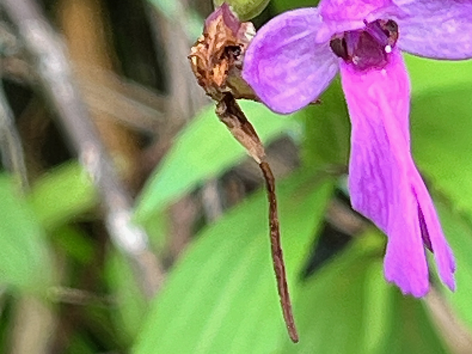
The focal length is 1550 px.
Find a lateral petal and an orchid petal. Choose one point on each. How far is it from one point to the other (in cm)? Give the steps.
Lateral petal: at (449, 15), depth: about 11.8 cm
Orchid petal: at (392, 175), depth: about 11.3 cm
Difference in the image plane: about 1.3 cm
Depth difference = 11.8 - 11.3 = 0.5 cm
Distance = sqrt(difference in the image plane^2 + depth difference^2) = sqrt(1.3^2 + 0.5^2) = 1.4 cm
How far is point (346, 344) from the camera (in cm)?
17.1
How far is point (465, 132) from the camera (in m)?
0.156
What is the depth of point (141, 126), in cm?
23.3
